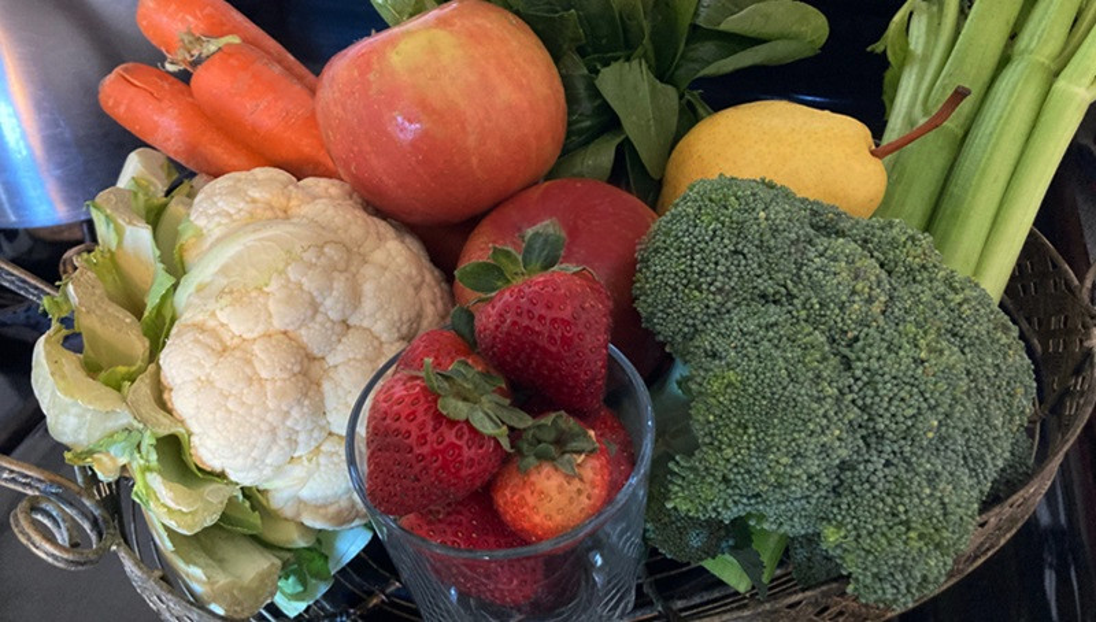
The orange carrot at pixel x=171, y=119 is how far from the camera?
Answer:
That's 472 mm.
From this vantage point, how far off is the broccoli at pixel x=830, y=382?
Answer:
I'd estimate 343 mm.
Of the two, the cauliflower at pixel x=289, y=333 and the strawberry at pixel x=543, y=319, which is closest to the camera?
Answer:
The strawberry, it seems.
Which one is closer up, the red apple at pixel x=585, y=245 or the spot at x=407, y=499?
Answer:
It looks like the spot at x=407, y=499 is nearer.
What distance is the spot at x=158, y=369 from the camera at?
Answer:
I'd estimate 384 mm.
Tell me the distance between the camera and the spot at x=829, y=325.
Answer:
I'd estimate 353 mm.
